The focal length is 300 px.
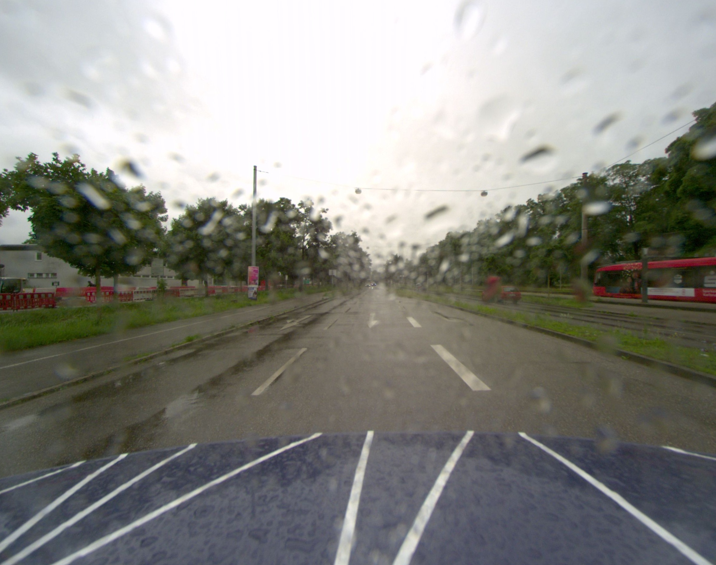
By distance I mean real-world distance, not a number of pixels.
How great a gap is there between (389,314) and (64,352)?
38.3ft

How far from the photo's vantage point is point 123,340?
30.2ft

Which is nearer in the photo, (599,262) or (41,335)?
(41,335)

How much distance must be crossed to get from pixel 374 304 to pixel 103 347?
15728 mm

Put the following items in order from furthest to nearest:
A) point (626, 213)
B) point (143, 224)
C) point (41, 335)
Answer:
point (626, 213), point (143, 224), point (41, 335)

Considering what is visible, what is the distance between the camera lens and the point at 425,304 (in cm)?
2117

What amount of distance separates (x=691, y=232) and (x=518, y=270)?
1605 inches

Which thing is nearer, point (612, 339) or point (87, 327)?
point (612, 339)

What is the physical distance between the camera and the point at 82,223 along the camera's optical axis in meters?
9.65

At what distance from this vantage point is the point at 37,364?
21.6 feet

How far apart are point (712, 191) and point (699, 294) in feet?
42.6

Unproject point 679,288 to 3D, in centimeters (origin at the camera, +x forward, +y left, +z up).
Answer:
(2040, -2341, -40)

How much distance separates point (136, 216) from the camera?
10619mm

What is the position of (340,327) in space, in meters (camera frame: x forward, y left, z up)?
(11.27, 0.62, -1.73)

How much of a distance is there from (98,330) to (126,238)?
315cm

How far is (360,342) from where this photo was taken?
8.26 meters

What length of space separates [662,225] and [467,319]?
131 feet

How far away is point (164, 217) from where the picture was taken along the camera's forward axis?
21021 millimetres

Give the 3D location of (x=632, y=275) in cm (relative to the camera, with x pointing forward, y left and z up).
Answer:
(2444, -2381, 57)

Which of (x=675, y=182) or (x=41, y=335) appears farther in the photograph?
(x=675, y=182)

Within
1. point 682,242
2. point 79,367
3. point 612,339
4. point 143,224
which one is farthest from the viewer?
point 682,242

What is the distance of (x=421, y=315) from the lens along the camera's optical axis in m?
14.1

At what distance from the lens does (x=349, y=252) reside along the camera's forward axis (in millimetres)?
54857
